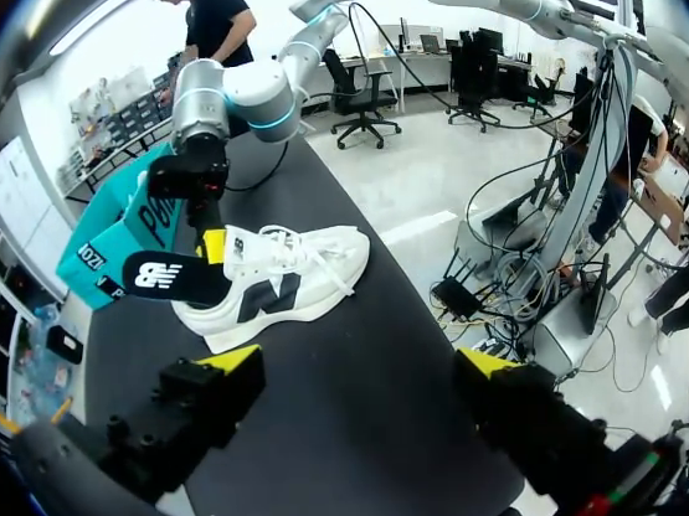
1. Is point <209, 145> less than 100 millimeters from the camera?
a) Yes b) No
b) No
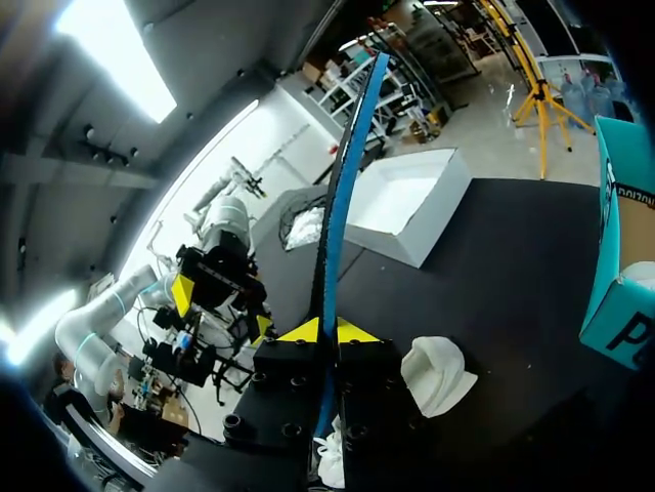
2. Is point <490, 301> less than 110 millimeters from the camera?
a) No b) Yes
a) No
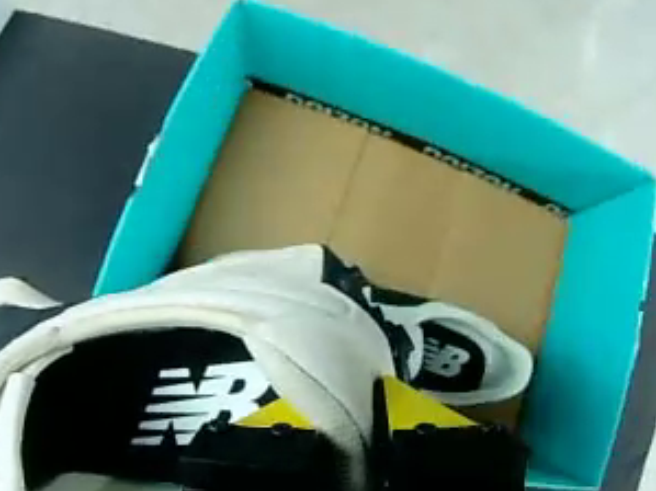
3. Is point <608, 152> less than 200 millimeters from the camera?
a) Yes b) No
b) No
